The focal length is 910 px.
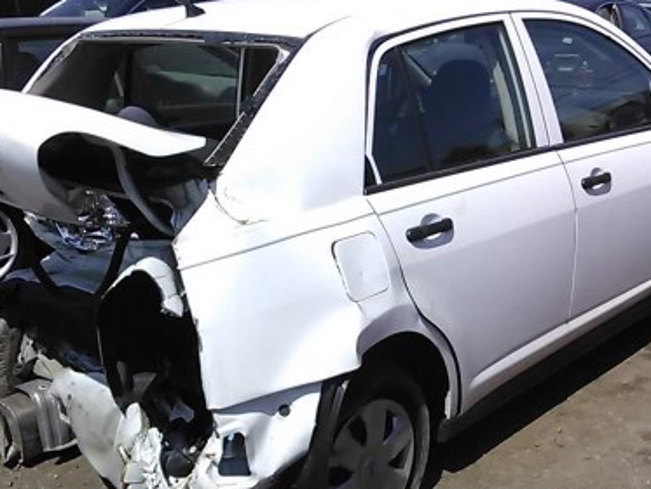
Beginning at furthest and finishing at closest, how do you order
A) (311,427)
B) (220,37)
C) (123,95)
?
(123,95)
(220,37)
(311,427)

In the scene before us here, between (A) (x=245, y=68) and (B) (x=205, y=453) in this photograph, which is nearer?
(B) (x=205, y=453)

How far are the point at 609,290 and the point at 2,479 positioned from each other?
2734mm

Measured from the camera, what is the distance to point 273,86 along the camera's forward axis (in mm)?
2935

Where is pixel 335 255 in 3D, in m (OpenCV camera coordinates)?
(0.03, 0.04, 2.80)

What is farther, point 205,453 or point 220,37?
point 220,37

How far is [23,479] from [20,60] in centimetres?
335

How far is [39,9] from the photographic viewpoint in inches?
485

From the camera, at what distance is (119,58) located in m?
3.96

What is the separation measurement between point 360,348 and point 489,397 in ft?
3.19

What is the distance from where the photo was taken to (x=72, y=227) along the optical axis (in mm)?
3483

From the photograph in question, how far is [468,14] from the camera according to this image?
3.53 metres

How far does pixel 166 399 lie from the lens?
2906mm

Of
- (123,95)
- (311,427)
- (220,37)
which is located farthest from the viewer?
(123,95)

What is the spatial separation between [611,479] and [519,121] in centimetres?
147

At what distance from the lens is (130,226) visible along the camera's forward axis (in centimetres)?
299

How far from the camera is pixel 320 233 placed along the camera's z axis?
280 cm

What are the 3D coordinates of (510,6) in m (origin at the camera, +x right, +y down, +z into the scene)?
(0.75, -0.97, 3.77)

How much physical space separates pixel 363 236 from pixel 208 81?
4.46 ft

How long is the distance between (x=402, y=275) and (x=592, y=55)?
1.84m

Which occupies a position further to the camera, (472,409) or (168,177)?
(472,409)

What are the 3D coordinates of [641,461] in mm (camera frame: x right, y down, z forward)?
(1310, 901, 3729)

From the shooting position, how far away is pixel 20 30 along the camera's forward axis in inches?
243
